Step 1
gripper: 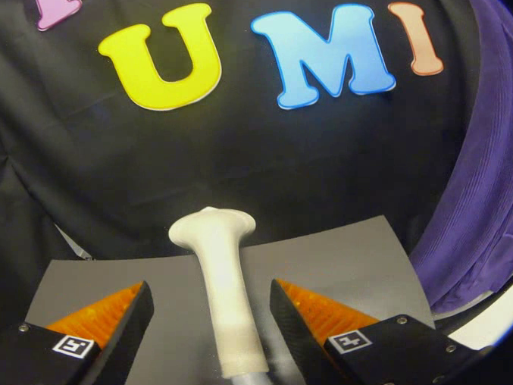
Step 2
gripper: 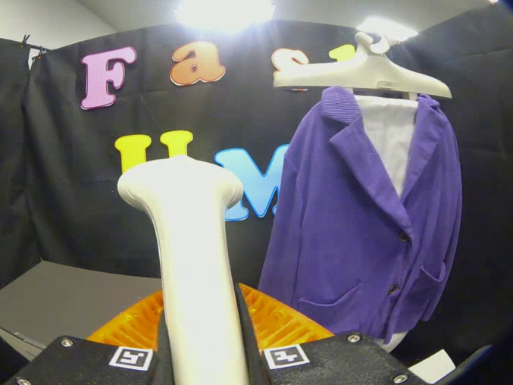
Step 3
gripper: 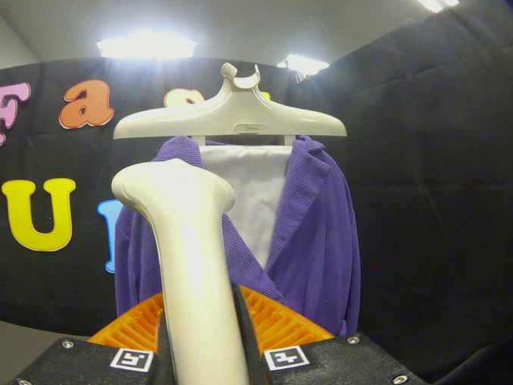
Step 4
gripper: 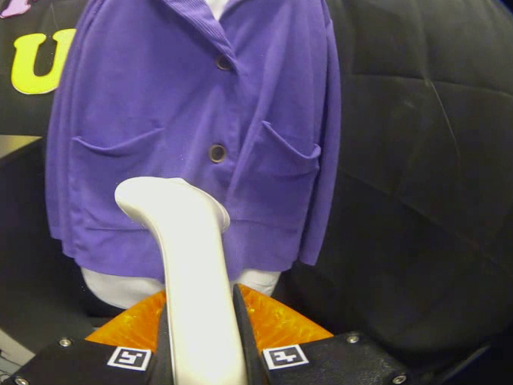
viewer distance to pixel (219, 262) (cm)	12.6
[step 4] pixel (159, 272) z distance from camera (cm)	32.8
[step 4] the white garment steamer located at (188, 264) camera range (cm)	11.7
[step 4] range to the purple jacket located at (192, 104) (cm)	26.6
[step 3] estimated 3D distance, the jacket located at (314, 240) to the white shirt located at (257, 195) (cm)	11.2
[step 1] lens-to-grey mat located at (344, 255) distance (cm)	26.7
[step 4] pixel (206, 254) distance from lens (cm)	12.4
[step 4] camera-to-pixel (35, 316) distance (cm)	25.8
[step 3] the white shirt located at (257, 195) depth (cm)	34.0
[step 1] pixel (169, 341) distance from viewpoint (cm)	20.2
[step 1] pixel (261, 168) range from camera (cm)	74.1
